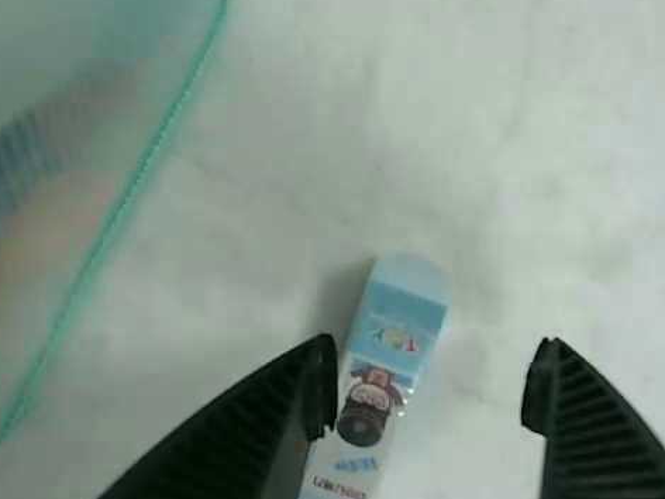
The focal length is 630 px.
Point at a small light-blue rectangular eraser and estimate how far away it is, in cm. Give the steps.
Pixel: (390, 326)
Edges: (339, 385), (406, 408)
Size in pixels = sqrt((406 - 339)^2 + (408 - 385)^2) = 71 px
True size ≈ 1.5 cm
Distance from the camera = focal length * true size / size in pixels = 630 * 1.5 / 71 = 13.3 cm
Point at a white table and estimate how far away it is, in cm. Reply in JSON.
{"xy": [616, 92], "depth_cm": 13.5}
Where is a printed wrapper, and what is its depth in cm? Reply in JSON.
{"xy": [376, 396], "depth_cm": 13.2}
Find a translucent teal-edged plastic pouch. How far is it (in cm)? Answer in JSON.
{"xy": [40, 107], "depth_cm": 14.0}
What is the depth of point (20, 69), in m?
0.138
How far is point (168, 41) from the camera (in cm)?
13.6
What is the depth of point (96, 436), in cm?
16.7
